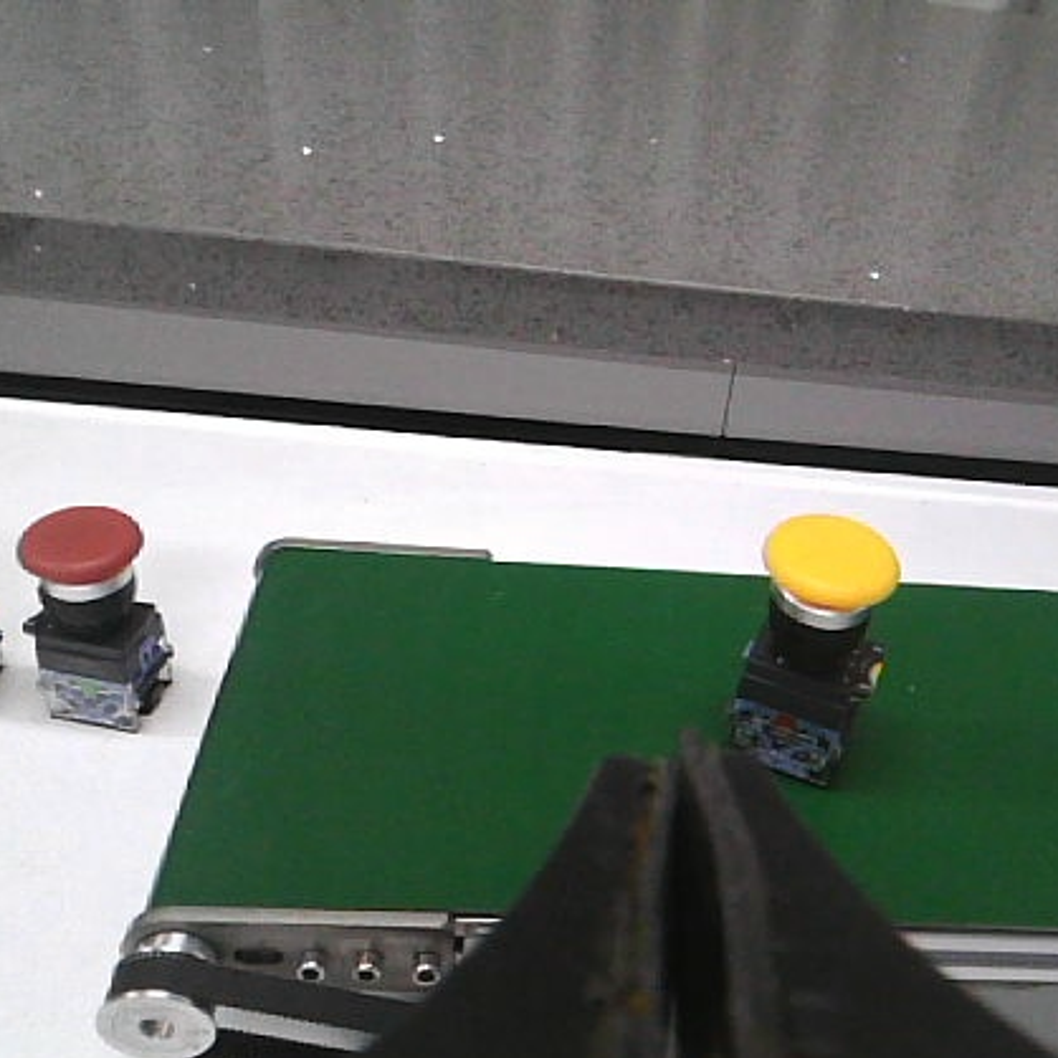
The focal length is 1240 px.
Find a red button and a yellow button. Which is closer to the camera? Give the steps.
Red button: at (79, 545), depth ≈ 41.1 cm
Yellow button: at (828, 563), depth ≈ 33.8 cm
Compare the depths: 33.8 < 41.1
Answer: yellow button
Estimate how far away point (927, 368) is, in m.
0.604
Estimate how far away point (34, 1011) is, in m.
0.359
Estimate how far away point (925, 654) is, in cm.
42.4
